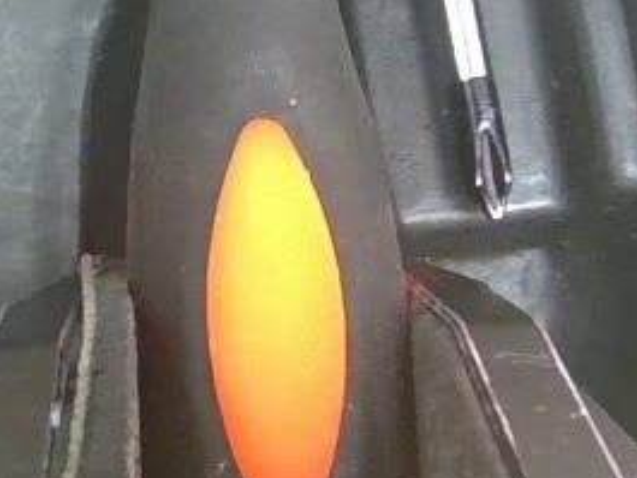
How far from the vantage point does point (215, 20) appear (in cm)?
8.5

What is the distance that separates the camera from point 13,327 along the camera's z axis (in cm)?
7.6

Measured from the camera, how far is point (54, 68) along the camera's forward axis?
0.107m

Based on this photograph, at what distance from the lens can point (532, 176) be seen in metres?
0.114

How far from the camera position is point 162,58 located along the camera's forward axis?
0.087 metres

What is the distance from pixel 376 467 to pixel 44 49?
61 mm

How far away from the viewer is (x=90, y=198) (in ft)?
0.345

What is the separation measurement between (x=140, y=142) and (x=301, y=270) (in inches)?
0.81

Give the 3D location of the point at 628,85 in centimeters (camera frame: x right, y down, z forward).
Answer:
(3.4, -1.7, 10.9)

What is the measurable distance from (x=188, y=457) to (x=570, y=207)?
58 millimetres

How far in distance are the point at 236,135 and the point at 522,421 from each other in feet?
0.107

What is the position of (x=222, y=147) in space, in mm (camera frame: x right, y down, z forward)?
(-9, -8, 82)

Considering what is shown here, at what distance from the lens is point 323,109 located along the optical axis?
84 mm

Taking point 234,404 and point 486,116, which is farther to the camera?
point 486,116

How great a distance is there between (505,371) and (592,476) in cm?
1.1

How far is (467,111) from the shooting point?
4.43 inches

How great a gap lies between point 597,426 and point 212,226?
0.033 m

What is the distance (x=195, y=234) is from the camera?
0.081 m

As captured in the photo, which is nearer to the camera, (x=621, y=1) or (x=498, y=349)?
(x=498, y=349)

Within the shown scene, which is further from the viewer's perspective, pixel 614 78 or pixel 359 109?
pixel 614 78

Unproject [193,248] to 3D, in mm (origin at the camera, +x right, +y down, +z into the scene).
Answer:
(-11, 1, 81)
